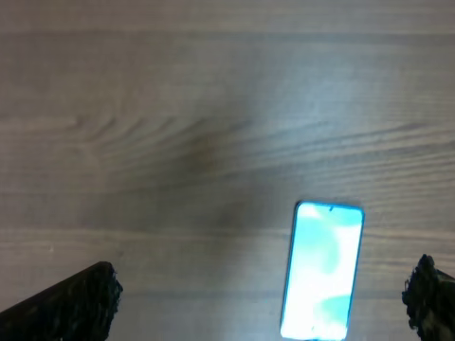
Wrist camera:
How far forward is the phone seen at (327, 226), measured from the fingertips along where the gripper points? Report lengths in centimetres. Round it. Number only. 20
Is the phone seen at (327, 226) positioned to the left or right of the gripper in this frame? right
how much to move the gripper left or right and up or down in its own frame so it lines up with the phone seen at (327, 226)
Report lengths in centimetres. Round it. right by 6 / down by 13
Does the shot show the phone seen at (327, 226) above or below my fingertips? above
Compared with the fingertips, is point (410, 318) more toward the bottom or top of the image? bottom
